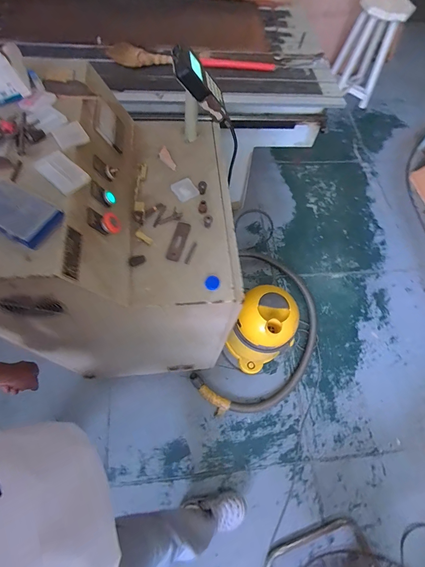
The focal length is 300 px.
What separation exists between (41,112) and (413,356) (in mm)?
1879

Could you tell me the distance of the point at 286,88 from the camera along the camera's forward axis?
49.96 inches

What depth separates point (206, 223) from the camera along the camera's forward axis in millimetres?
676

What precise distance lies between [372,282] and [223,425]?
1178mm

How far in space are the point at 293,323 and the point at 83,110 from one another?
996mm

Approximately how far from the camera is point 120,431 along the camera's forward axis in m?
1.305

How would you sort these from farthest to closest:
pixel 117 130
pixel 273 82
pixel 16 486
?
pixel 273 82 > pixel 117 130 > pixel 16 486

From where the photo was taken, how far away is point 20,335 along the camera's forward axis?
26.27 inches

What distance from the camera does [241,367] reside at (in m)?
1.461

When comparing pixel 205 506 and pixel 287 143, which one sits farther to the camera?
pixel 287 143

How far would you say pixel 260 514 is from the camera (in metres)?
1.229

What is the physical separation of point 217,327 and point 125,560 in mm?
525

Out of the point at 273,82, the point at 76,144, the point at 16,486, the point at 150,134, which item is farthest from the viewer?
the point at 273,82

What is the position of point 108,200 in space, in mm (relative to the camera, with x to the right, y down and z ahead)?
(-207, -166, 597)

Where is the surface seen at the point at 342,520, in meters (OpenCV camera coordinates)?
(0.547, 0.997, 1.256)

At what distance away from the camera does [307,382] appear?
4.819 ft

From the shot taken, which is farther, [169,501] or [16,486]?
[169,501]

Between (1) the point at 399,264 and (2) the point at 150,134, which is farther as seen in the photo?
(1) the point at 399,264

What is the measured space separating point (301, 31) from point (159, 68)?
2.667 ft

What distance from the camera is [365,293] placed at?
67.62 inches

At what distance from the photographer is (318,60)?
1.412 meters

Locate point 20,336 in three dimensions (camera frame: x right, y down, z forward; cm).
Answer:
(-43.4, 11.9, 67.3)

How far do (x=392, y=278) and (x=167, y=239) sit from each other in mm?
1623
